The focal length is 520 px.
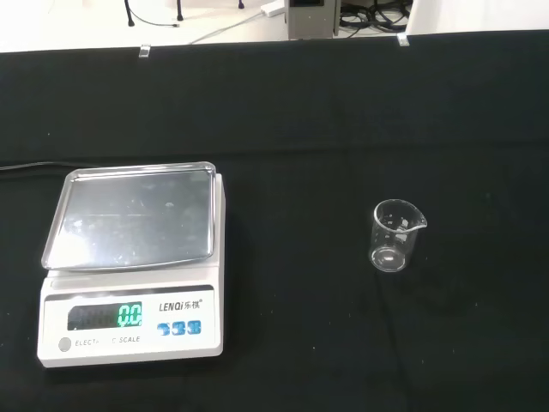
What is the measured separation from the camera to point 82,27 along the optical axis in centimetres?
273.0

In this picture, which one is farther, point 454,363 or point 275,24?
point 275,24

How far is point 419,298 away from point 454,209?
159 millimetres

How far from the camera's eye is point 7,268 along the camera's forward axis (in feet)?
2.131

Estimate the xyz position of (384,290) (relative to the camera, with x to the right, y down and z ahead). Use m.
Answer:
(0.127, 0.099, 0.620)

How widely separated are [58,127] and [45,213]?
7.59 inches

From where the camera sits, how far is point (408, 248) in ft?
1.995

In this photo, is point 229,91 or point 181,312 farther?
point 229,91

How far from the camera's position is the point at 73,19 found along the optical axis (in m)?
2.795

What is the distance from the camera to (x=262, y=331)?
1.915 feet

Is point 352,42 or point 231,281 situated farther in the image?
point 352,42

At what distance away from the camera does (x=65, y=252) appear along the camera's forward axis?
1.884 feet

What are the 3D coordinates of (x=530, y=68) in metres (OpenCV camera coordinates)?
(0.460, -0.252, 0.959)

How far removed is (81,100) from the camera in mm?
897

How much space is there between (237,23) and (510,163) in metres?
2.254

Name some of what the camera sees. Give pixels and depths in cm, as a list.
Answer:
- scale [133,262]: 56.7 cm
- worktop [309,343]: 57.2 cm

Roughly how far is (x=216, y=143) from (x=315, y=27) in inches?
71.19

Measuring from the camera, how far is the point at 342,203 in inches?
28.39
